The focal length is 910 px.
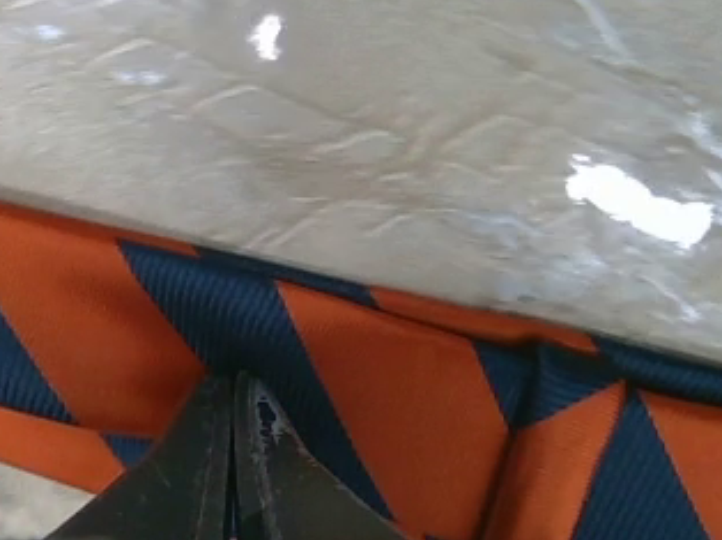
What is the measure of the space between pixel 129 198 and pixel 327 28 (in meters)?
0.04

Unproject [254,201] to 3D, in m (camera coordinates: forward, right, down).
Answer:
(0.138, -0.017, -0.011)

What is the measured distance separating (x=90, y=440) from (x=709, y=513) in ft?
0.33

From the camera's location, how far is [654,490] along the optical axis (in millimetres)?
144

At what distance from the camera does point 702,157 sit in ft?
0.43

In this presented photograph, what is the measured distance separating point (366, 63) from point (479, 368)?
1.94 inches

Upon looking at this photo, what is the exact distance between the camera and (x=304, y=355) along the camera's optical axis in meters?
0.14

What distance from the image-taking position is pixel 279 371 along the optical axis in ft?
0.47

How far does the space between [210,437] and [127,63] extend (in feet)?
0.18

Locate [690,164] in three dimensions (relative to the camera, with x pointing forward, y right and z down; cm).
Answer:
(13.1, 4.5, -1.4)

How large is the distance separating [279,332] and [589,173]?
0.05m

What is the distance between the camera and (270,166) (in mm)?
136

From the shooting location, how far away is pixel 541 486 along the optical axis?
142 mm

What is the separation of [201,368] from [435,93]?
0.06 meters

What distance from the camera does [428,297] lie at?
143 millimetres

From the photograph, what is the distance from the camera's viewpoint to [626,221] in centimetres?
13.5

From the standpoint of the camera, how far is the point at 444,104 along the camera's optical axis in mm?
130

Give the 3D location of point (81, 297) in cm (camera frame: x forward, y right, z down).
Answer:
(14.1, -4.5, 0.4)
